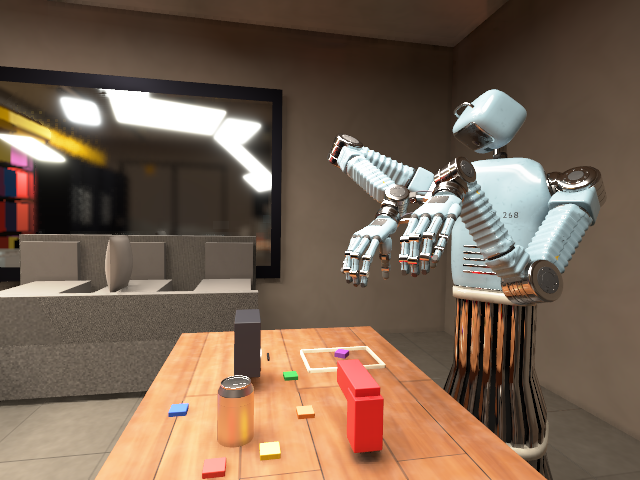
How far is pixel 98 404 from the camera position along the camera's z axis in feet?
8.042

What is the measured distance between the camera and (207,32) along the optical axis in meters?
3.631

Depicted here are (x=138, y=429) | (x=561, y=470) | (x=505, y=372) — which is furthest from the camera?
(x=561, y=470)

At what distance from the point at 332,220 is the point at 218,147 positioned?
136.5 cm

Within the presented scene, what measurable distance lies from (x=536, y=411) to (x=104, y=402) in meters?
2.590

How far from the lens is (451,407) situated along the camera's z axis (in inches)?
32.03

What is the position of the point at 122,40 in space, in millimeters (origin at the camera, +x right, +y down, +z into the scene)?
(-1863, -1882, 3493)

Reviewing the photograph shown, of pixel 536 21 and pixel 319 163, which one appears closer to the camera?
pixel 536 21

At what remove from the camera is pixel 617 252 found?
2270 millimetres

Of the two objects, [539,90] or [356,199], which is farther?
[356,199]

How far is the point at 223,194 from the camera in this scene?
3642 mm

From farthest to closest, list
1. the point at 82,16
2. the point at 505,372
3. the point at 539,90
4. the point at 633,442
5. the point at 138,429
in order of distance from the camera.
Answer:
the point at 82,16, the point at 539,90, the point at 633,442, the point at 505,372, the point at 138,429

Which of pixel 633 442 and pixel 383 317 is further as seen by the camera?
pixel 383 317

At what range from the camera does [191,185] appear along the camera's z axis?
358.2 cm

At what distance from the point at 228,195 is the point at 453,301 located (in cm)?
265.9

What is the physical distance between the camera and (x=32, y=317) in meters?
2.390

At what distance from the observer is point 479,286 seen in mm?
1036

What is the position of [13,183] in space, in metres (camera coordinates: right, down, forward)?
(-2.730, -0.503, 3.299)

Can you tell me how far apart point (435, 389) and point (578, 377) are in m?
2.280

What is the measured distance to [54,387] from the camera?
2434 millimetres

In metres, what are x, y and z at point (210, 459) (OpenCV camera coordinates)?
(-0.180, 0.360, 0.607)

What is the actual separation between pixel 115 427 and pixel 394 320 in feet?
9.314

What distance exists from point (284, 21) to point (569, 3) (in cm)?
240.0
